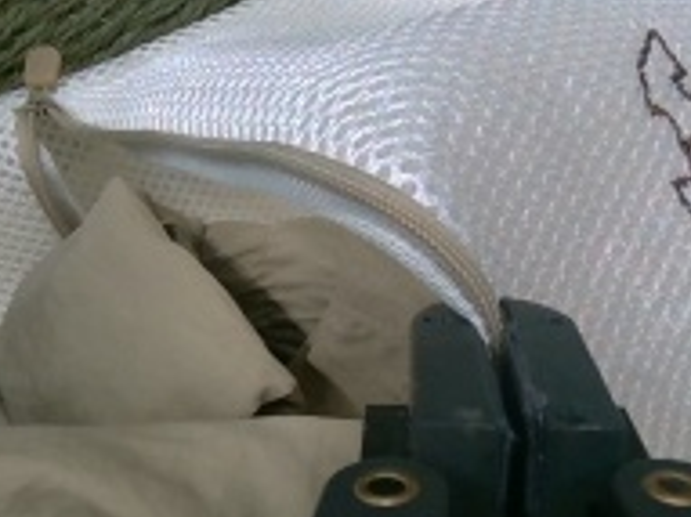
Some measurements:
Distance from camera to the point at <479, 511>: does it exceed 1.3 inches?
yep
Of the point at <110, 12> and the point at <605, 453>, which sits deeper in the scene? Use a full sentence.
Between the point at <110, 12> and the point at <605, 453>, the more distant from the lens is the point at <110, 12>.
what's the real distance the point at <605, 453> to the point at <515, 356>
Use a full sentence.
The real-world distance between the point at <605, 453> and the point at <515, 356> is approximately 0.8 inches.
If I'm looking through this camera, how far away is the point at <515, 356>? Use a full sentence.
The z-distance from the camera to the point at <515, 356> is 3.6 inches.
Distance from camera to the point at <77, 66> minus distance to the point at <479, 471>: what is it? Use a full sentence.
Taking the point at <479, 471> as the reference, the point at <77, 66> is farther away by 8.1 inches.
